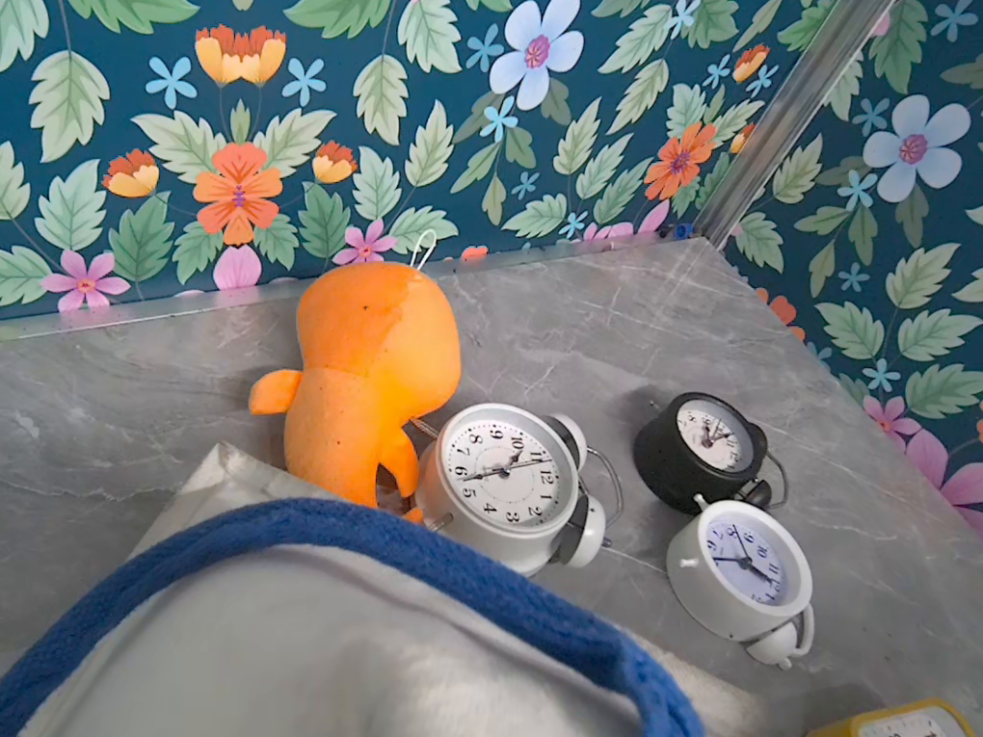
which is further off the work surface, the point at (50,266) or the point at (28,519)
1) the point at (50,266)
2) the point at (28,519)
1) the point at (50,266)

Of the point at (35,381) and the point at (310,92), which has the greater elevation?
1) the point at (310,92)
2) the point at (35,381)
1) the point at (310,92)

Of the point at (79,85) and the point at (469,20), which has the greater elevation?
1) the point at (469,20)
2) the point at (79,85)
1) the point at (469,20)

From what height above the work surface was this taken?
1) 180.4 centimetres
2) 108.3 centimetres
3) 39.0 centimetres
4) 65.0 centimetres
3) 39.0 centimetres

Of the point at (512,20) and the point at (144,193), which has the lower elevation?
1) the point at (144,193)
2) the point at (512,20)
1) the point at (144,193)

